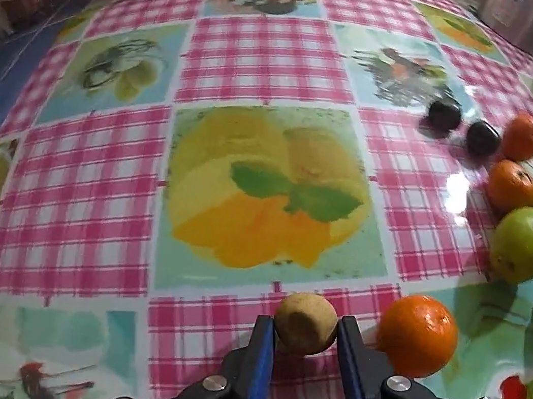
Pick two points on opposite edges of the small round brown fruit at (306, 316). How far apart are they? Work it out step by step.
Real span ≈ 2.3 cm
Endpoints: (306, 293), (306, 355)
Span in pixels = 355 - 293 = 62 px
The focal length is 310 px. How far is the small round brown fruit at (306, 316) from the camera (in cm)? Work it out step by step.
Depth = focal length · real span / span in pixels = 310 · 2.3 / 62 = 11.5 cm
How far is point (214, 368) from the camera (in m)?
0.12
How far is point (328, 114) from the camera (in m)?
0.19
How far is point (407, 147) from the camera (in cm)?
18.8
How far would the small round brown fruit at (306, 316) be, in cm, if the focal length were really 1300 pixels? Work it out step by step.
Depth = focal length · real span / span in pixels = 1300 · 2.3 / 62 = 48.2 cm
